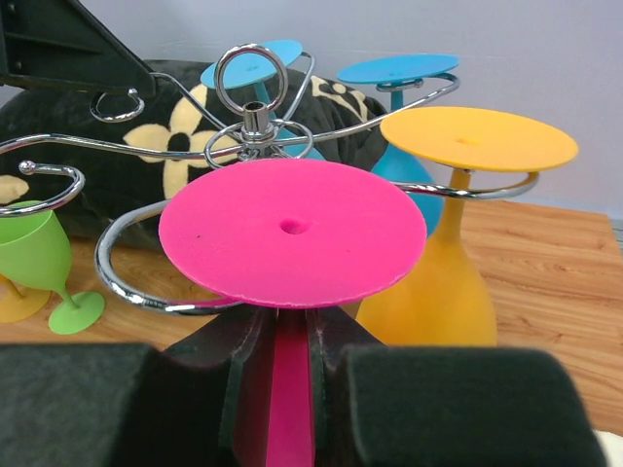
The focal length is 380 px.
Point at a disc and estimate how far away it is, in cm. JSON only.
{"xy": [269, 233], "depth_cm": 10.5}
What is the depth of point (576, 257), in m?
0.56
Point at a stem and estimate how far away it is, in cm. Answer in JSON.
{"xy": [449, 229], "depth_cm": 18.4}
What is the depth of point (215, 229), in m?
0.10
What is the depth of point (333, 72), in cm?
64.8
